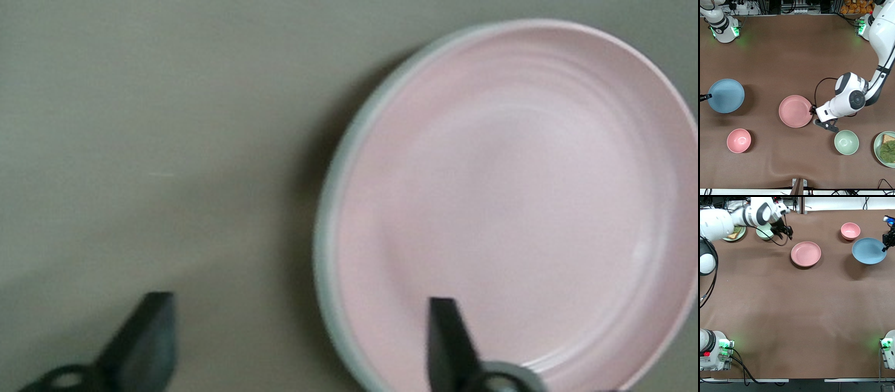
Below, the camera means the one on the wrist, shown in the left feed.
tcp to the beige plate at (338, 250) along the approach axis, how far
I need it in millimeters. Close to 88 millimeters.
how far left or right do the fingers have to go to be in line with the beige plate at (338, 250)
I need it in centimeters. 1.0 centimeters right to line up with the beige plate at (338, 250).
